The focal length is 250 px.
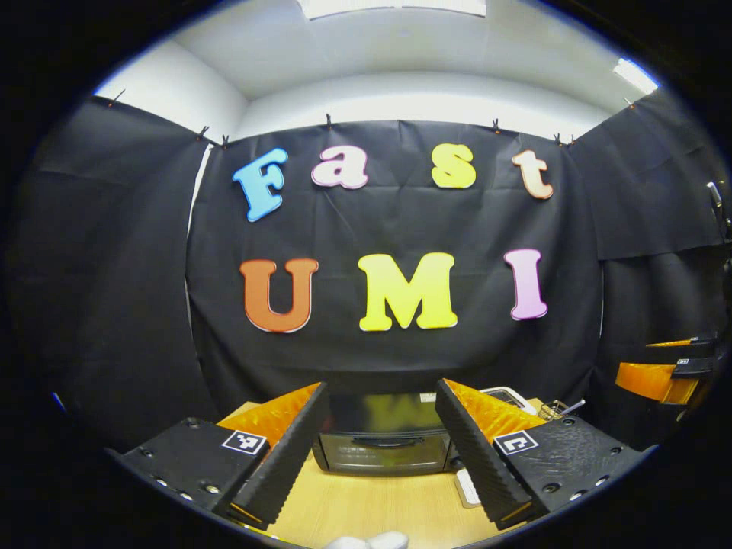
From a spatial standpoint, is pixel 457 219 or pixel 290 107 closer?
pixel 457 219

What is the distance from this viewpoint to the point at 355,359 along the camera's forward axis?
2.463 feet

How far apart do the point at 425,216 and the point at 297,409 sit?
2.653ft

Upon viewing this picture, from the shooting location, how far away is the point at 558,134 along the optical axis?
79.2 cm

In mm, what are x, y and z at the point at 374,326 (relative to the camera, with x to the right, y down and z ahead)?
(27, 191, 769)

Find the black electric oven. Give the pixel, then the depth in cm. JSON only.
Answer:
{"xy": [382, 446], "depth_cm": 32.2}

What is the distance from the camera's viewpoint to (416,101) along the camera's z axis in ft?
2.99

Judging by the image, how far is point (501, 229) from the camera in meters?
0.77

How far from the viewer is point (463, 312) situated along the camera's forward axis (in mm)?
753

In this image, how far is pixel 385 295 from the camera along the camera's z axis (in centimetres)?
78.1

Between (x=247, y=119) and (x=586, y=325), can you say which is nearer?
(x=586, y=325)

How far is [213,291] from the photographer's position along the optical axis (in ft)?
2.57

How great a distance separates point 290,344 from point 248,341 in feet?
0.55

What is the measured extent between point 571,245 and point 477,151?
591 mm

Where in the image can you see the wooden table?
(374,507)

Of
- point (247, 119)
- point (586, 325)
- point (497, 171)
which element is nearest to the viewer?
point (586, 325)

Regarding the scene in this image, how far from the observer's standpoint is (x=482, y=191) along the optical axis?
0.81 metres

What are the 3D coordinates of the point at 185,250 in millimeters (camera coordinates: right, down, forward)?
(-698, -109, 745)

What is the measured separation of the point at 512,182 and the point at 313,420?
105.1 cm
